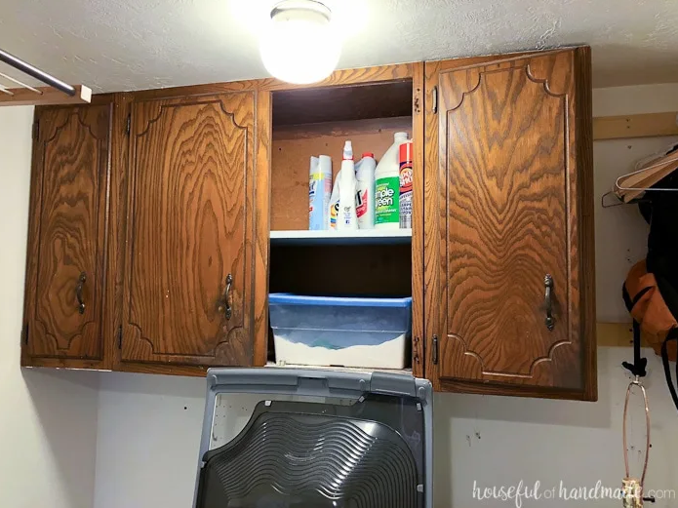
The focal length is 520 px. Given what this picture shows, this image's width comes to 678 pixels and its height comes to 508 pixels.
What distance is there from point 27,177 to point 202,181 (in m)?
0.56

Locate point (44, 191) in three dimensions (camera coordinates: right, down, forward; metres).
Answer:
(-0.85, -0.18, 1.49)

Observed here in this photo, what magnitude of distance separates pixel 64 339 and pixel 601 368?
1493 millimetres

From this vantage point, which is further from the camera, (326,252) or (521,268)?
(326,252)

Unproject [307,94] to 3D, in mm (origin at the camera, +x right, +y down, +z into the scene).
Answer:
(-84, -430, 1394)

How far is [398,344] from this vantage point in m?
1.27

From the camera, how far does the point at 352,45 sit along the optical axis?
3.95 feet

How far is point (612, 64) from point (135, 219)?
131 cm

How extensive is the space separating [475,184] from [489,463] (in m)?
0.83

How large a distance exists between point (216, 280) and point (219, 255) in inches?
2.5

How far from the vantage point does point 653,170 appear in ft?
4.12

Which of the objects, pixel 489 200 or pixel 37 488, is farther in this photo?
pixel 37 488

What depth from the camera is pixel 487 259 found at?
118 centimetres

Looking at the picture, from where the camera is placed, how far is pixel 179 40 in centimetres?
118

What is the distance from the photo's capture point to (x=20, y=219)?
58.9 inches

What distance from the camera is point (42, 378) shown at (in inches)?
62.5

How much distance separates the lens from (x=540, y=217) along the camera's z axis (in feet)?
3.77

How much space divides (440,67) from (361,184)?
0.36 meters

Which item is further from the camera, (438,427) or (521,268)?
(438,427)

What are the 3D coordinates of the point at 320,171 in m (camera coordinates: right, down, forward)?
(-0.05, -0.24, 1.47)

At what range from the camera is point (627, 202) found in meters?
1.36
